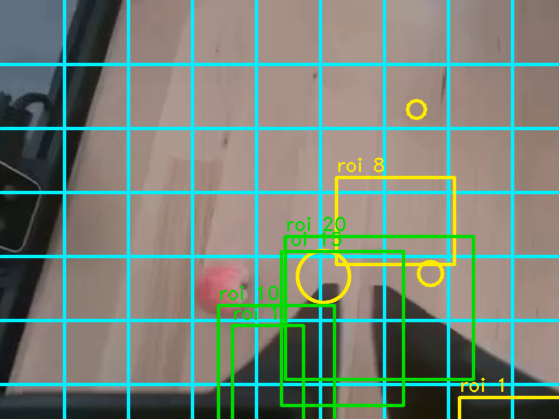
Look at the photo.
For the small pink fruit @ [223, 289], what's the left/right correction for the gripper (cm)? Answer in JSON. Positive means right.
{"right_cm": -6.2}
